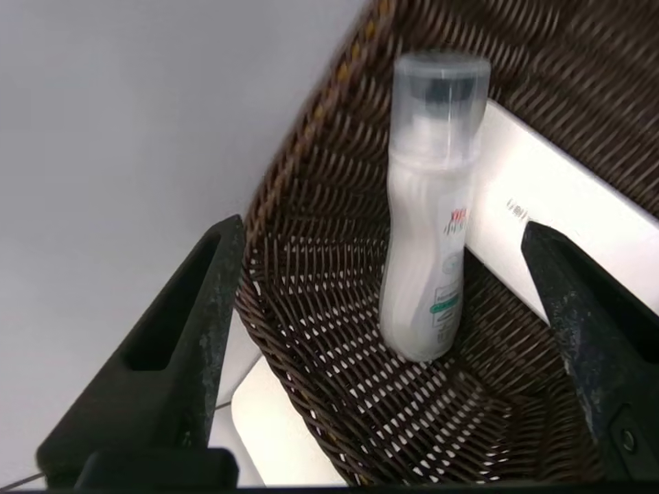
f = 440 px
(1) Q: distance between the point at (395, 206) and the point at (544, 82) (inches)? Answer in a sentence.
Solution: I get 4.2 in.
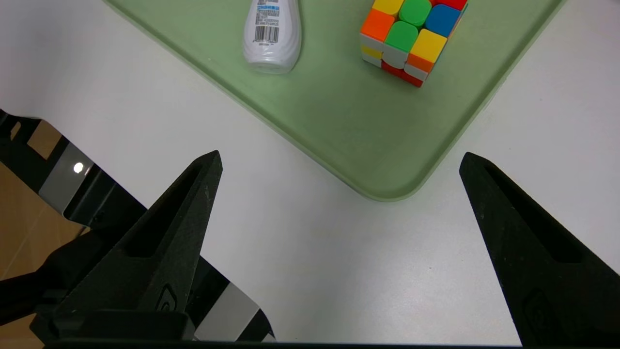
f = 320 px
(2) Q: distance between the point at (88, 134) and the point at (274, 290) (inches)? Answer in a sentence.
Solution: I get 10.0 in.
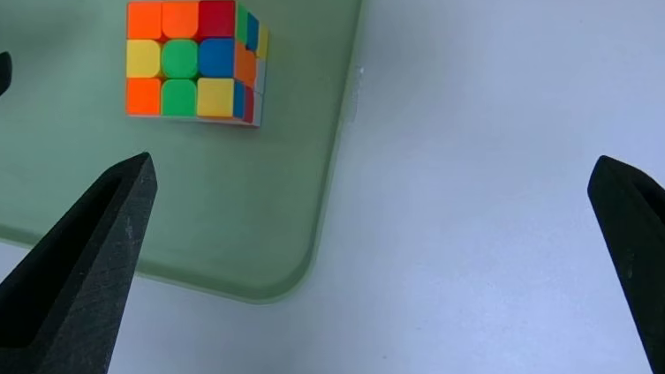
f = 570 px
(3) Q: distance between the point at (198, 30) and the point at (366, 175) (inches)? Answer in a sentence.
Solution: I get 4.7 in.
